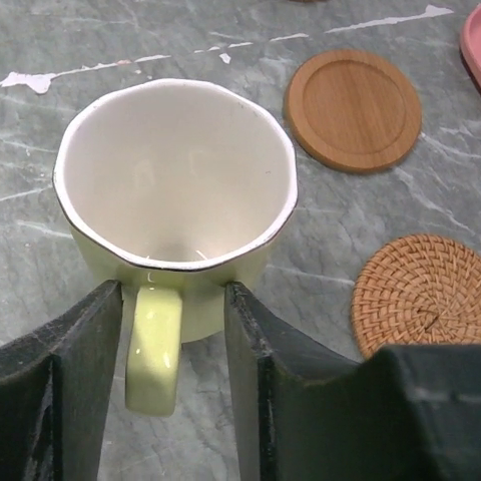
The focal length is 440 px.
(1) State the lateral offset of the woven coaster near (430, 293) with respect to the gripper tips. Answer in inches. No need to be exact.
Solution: 6 inches to the right
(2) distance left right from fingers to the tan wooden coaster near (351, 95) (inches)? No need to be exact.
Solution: 4 inches to the right
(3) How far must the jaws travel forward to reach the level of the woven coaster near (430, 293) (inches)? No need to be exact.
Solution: 2 inches
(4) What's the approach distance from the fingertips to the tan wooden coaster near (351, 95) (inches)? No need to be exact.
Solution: 7 inches
